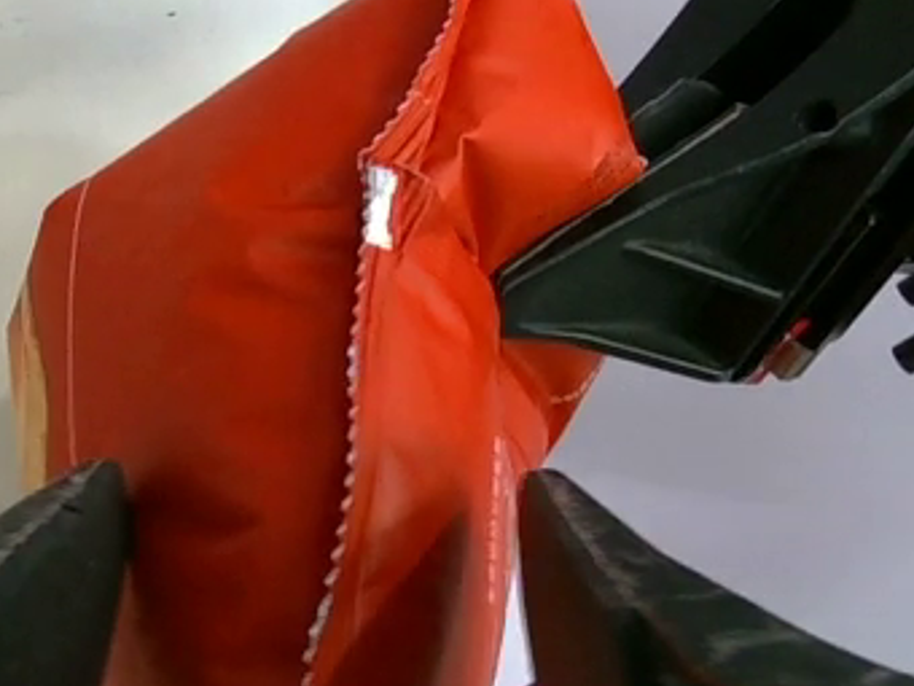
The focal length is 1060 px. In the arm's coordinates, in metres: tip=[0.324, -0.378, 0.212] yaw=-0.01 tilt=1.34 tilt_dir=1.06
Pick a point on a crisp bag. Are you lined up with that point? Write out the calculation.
Crisp bag: pixel (254, 321)
Where the gripper would land, going straight down: (318, 489)
Error right in the picture ≈ -0.009 m
Error up in the picture ≈ 0.022 m
Picture right, in the arm's axes = (cos(yaw), sin(yaw)) = (cos(-0.01), sin(-0.01)) = (1.000, -0.010)
Picture up, in the arm's axes = (-sin(yaw), cos(yaw)) = (0.010, 1.000)
Move = error right * picture right + error up * picture up = -0.009 * (1.000, -0.010) + 0.022 * (0.010, 1.000) = (-0.009, 0.022) m
New position = tip + move = (0.324, -0.378) + (-0.009, 0.022) = (0.315, -0.356) m
Length of the move = sqrt((-0.009)^2 + 0.022^2) = 0.024 m
Lined up (within 0.02 m)? 0.024 >= 0.02, so no
